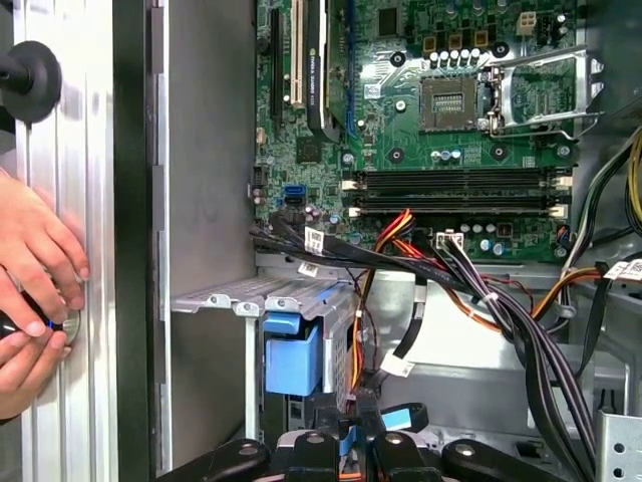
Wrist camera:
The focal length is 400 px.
Q: What's the camera depth reading for the surface at (539, 19)?
A) 0.14 m
B) 0.28 m
A: B
Q: Estimate the camera's range to the surface at (227, 343).
A) 0.31 m
B) 0.55 m
C) 1.00 m
A: A
Q: Along the viewing direction, how far away is the surface at (395, 194)?
A) 0.16 m
B) 0.31 m
A: B
Q: How far does the camera sit from the surface at (78, 54)?
A) 0.22 m
B) 0.41 m
C) 0.73 m
D) 0.12 m
A: B
Q: From where this photo was taken, how far away is the surface at (159, 195)?
A) 0.19 m
B) 0.11 m
A: A
Q: Calculate the distance from the surface at (159, 195) to the surface at (395, 194).
A) 0.18 m
B) 0.09 m
A: A
Q: Estimate the camera's range to the surface at (605, 418).
A) 0.16 m
B) 0.04 m
C) 0.08 m
A: A
Q: Please tell me the depth of the surface at (524, 357) as seen from the camera.
A) 0.13 m
B) 0.23 m
A: B
